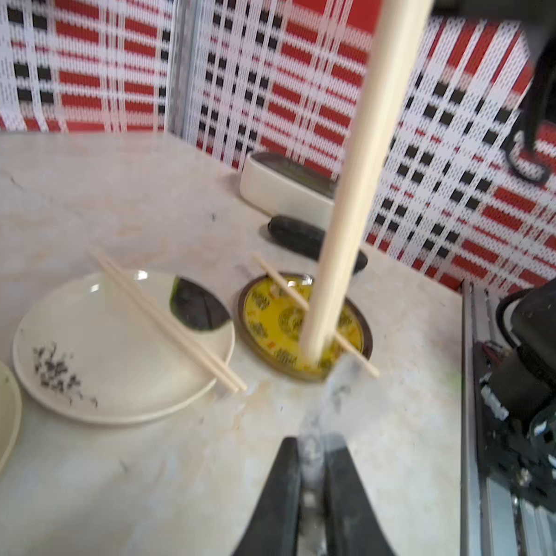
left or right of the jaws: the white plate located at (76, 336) The answer is left.
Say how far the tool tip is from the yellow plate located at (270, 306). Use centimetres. Approximately 25.5 centimetres.
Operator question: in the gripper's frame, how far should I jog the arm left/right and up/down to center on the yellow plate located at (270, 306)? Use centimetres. Move 4.4 centimetres left and 9.8 centimetres down.
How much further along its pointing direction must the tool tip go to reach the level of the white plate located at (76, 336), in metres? 0.133 metres forward.
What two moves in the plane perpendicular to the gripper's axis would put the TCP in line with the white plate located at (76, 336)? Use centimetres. The gripper should go 18.1 centimetres left and 6.1 centimetres down.
